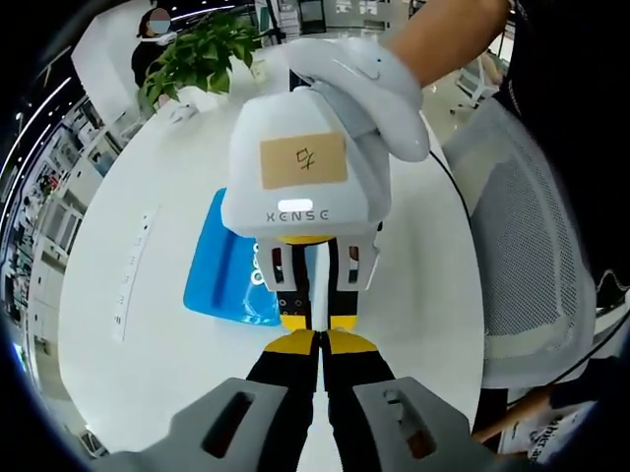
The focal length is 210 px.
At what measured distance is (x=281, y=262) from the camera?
144 mm

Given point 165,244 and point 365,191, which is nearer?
point 365,191

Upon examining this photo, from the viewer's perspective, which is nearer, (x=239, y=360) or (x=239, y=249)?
(x=239, y=360)

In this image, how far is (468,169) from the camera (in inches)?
12.52

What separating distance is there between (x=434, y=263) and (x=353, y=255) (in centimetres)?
16.8

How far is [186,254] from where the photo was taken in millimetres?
282

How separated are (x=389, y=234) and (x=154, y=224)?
1.402 feet

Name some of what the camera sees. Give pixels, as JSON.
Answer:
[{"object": "potted plant", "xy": [197, 59]}, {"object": "office chair", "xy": [532, 255]}]

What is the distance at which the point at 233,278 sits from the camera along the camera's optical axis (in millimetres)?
255

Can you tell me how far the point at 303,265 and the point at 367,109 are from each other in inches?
4.74

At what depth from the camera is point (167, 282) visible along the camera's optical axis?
260mm

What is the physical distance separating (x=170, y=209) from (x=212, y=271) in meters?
0.199

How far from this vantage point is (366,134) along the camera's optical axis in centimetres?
6.3

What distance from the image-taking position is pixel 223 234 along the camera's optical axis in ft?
0.906

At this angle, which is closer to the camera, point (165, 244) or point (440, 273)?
point (440, 273)

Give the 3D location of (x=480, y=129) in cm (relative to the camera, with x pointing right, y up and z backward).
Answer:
(29.1, 19.5, -25.4)

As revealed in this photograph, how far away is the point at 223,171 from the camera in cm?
35.9

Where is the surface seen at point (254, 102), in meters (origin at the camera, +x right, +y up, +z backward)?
(-0.024, 0.050, -0.063)
